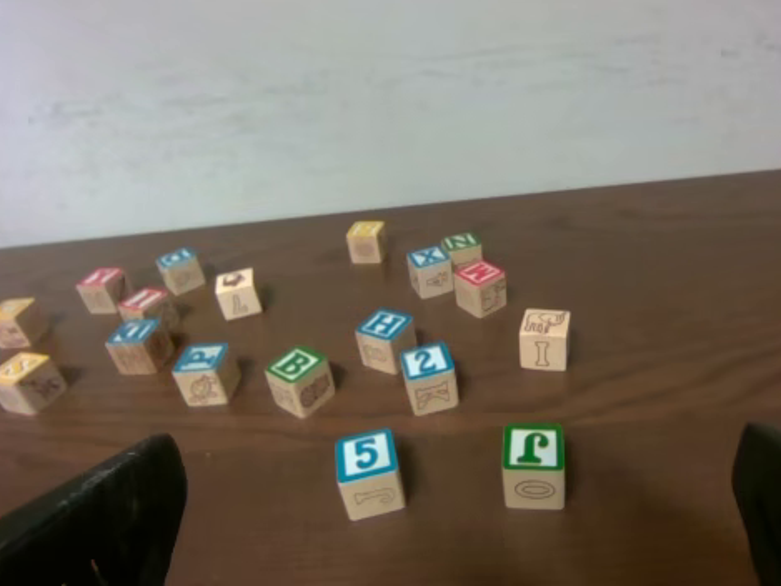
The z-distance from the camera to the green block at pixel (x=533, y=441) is 27.3 cm.
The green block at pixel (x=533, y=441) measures 3.0 cm across.
